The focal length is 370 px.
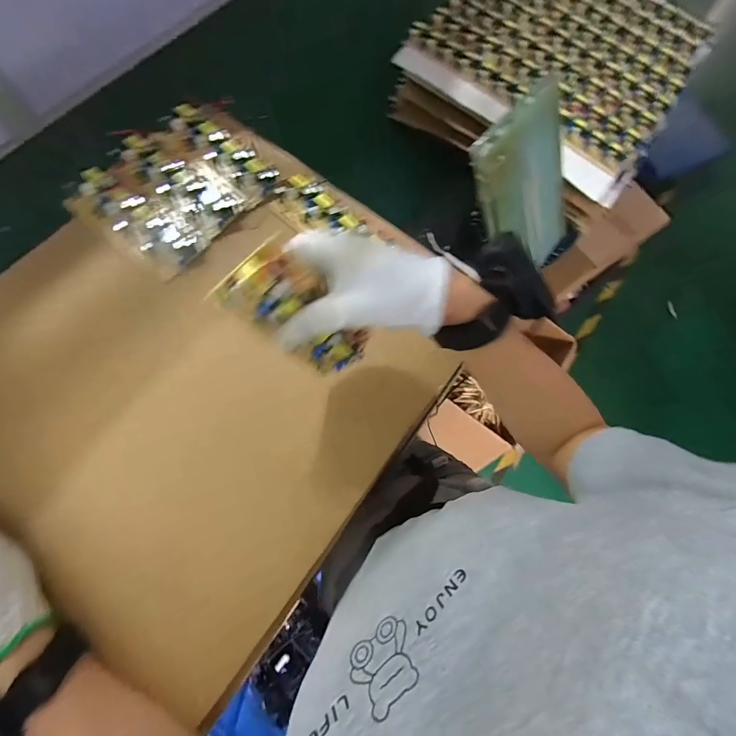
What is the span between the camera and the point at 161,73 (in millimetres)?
698

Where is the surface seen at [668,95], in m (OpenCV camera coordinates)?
(0.516, -0.467, 0.634)

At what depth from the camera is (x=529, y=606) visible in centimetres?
18.1

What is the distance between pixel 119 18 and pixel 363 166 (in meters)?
0.470

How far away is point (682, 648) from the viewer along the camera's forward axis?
14.1 cm

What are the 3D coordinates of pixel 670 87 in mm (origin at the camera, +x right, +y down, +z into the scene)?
(526, -487, 642)

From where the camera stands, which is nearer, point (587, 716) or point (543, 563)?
point (587, 716)

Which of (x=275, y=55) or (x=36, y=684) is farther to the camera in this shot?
(x=275, y=55)

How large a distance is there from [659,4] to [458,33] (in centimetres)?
42.1

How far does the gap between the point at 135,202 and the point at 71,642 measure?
379 millimetres

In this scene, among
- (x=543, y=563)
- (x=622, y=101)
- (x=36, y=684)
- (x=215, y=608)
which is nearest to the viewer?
(x=543, y=563)

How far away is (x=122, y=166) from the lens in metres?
0.380

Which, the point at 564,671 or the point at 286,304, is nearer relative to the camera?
the point at 564,671

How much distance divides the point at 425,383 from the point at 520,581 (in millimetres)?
187

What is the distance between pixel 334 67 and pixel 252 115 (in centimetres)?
19.2

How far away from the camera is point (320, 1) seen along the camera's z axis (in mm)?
696

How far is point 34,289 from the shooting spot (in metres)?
0.345

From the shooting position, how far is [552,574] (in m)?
0.189

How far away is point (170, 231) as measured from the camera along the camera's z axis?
36.1cm

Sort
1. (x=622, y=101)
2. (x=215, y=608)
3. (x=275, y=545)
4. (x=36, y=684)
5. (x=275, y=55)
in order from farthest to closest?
1. (x=275, y=55)
2. (x=622, y=101)
3. (x=275, y=545)
4. (x=215, y=608)
5. (x=36, y=684)

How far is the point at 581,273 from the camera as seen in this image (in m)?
1.018

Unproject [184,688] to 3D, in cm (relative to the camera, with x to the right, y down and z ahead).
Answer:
(-15.1, 26.4, 30.4)

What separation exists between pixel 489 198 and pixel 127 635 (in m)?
0.607
